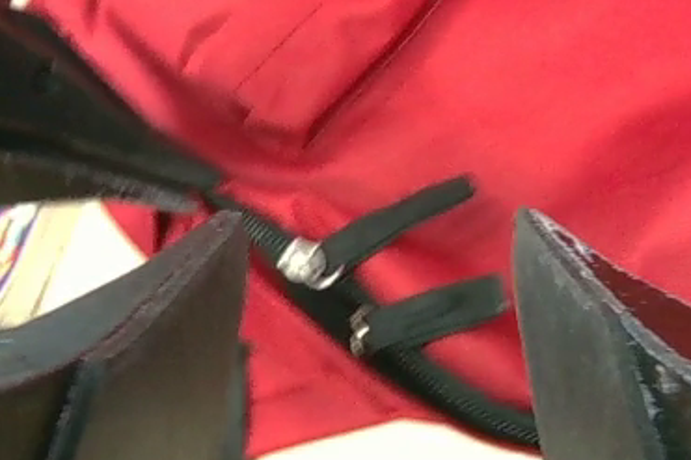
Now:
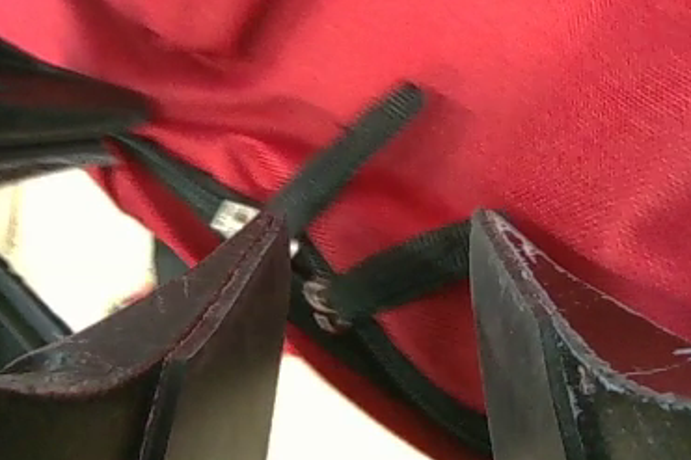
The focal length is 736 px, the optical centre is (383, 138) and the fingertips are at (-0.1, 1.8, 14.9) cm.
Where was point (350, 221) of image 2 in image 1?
[395, 272]
